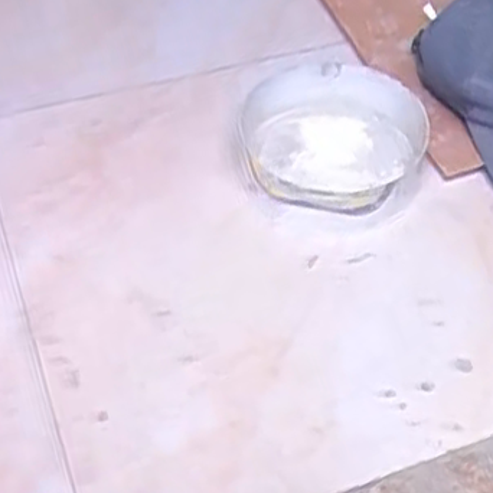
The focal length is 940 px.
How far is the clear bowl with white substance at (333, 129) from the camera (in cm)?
88.7
